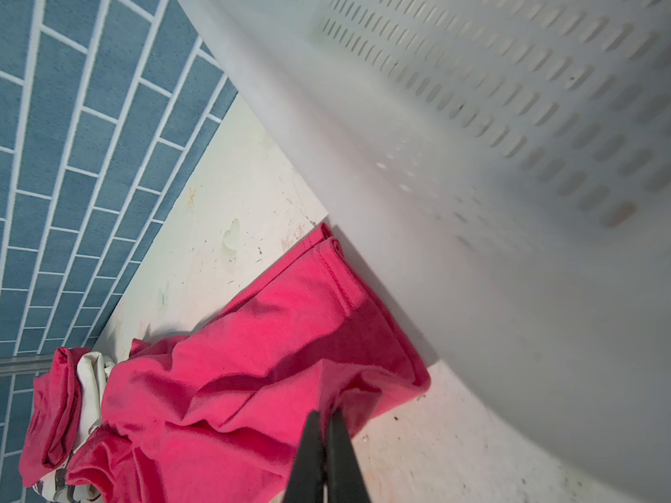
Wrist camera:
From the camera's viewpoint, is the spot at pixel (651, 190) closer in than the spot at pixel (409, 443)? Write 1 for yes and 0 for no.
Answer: 1
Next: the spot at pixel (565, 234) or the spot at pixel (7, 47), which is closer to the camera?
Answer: The spot at pixel (565, 234).
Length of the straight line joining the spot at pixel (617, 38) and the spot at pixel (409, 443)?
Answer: 7.8 inches.
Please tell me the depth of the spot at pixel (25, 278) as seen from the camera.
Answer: 18.6 inches.
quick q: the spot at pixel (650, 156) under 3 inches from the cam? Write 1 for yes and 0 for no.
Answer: 0
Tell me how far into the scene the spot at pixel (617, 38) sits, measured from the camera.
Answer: 4.9 inches.
